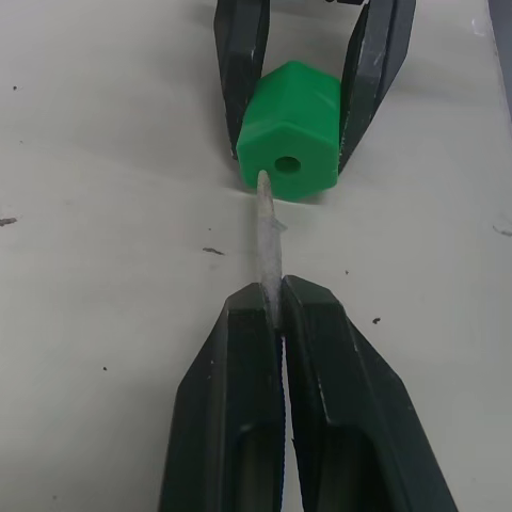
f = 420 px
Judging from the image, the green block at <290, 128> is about 38 millimeters long.
